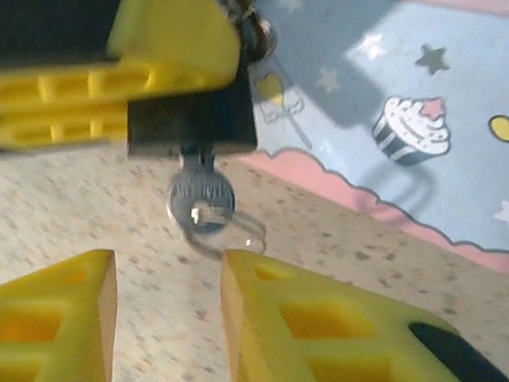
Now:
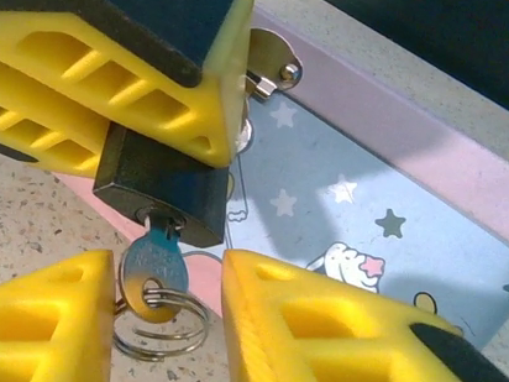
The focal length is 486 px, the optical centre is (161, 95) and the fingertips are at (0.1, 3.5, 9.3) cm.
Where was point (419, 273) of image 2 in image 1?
[484, 98]
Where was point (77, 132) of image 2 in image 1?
[104, 116]
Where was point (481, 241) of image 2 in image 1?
out of view
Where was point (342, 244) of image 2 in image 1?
[395, 97]
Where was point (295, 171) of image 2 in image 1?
[324, 46]
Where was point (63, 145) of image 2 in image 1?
[107, 126]
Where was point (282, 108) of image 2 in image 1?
out of view
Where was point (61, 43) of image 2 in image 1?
[17, 85]
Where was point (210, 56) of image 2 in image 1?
[113, 34]
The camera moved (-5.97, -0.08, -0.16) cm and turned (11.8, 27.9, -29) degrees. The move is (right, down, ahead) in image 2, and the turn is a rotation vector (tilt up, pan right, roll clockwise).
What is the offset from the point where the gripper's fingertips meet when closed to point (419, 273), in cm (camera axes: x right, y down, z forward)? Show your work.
In image 1: (484, 98)
Lens distortion: small
Without the rotation = (484, 98) rotated by (-11.8, -27.9, 29) degrees = (166, 274)
Shift in x = 166 − 419 = -253 px
Pixels from centre = 166 − 161 = 5 px
Depth = (focal length × move right − pixels from centre × move ahead) ÷ shift = (486 × (-5.97) − 5 × (-0.16)) ÷ (-253) = (-2901.42 − (-0.8)) ÷ (-253) = -2900.62 ÷ (-253) = 11.5 cm
Right of the camera = (x − centre x) × depth ÷ focal length = (419 − 161) × 11.5 ÷ 486 = 6.1 cm
Down from the camera = (y − centre y) × depth ÷ focal length = (273 − 95) × 11.5 ÷ 486 = 4.2 cm
From the fingertips = (right, down, depth) − fingertips = (6.1, 4.2, 11.5) − (0.1, 3.5, 9.3) = (6.0, 0.7, 2.2) cm
Between the fingers? no
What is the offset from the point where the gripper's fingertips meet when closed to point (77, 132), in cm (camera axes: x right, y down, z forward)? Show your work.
In image 1: (104, 116)
Lens distortion: small
Without the rotation = (104, 116) rotated by (-11.8, -27.9, 29) degrees = (-202, 124)
Shift in x = -202 − 77 = -279 px
Pixels from centre = -202 − 161 = -363 px
Depth = (focal length × move right − pixels from centre × move ahead) ÷ shift = (486 × (-5.97) − (-363) × (-0.16)) ÷ (-279) = (-2901.42 − 58.08) ÷ (-279) = -2959.5 ÷ (-279) = 10.6 cm
Right of the camera = (x − centre x) × depth ÷ focal length = (77 − 161) × 10.6 ÷ 486 = -1.8 cm
Down from the camera = (y − centre y) × depth ÷ focal length = (132 − 95) × 10.6 ÷ 486 = 0.8 cm
From the fingertips = (right, down, depth) − fingertips = (-1.8, 0.8, 10.6) − (0.1, 3.5, 9.3) = (-1.9, -2.7, 1.3) cm
Between the fingers? no
